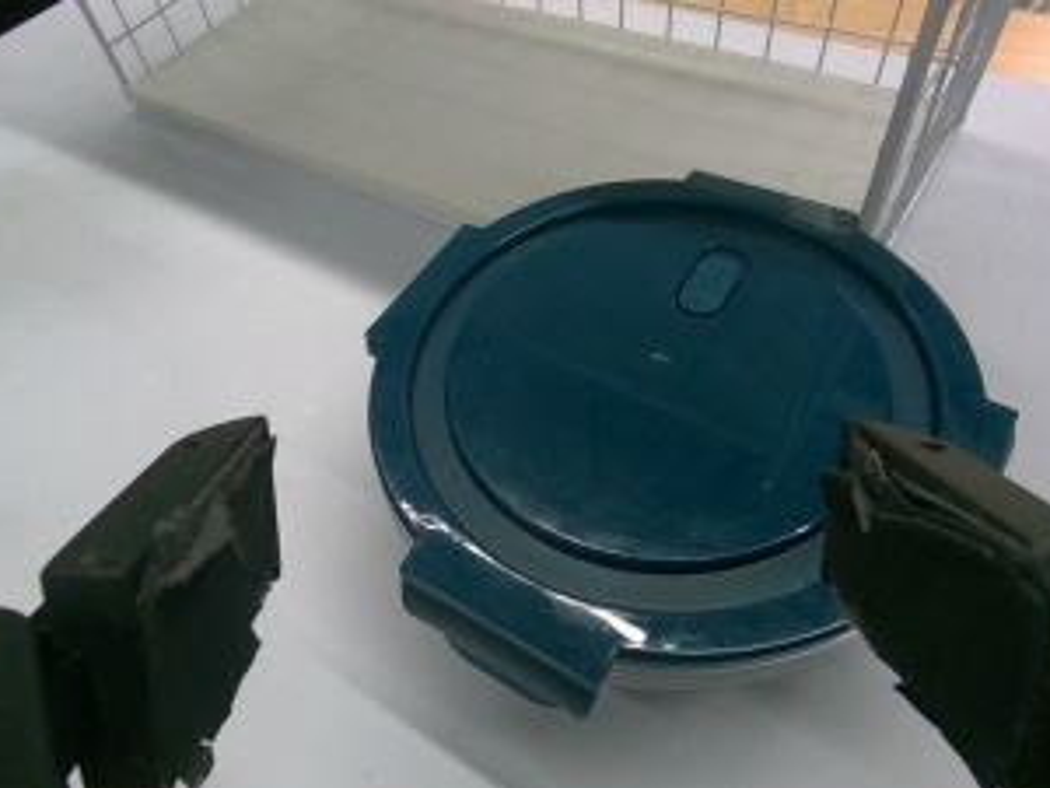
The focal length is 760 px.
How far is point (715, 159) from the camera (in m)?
0.314
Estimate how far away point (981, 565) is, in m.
0.071
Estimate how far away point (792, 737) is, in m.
0.199
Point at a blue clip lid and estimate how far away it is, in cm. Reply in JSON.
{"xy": [638, 344], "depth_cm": 19.4}
